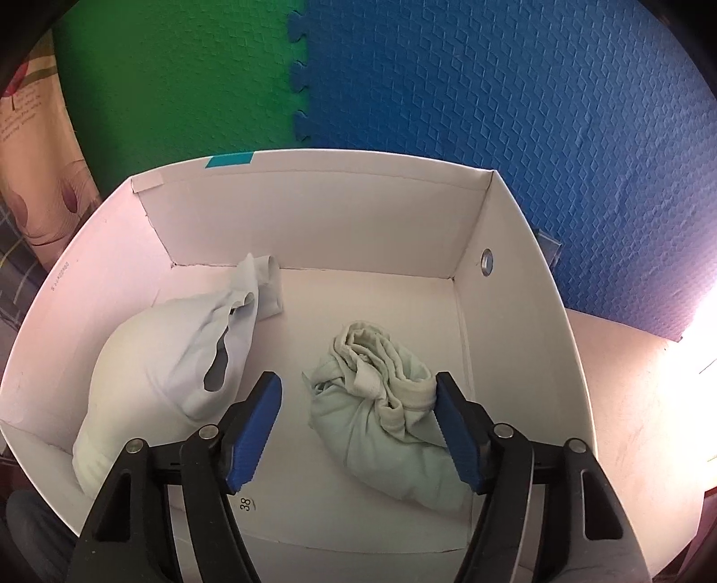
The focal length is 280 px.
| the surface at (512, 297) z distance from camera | 5.2 inches |
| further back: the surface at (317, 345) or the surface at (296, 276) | The surface at (296, 276) |
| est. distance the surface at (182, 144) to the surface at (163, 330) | 16.1 inches |
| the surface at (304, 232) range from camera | 8.2 inches |
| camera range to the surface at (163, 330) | 5.0 inches |
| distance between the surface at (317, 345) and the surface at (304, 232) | 3.5 inches |
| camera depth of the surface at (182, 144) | 13.5 inches |
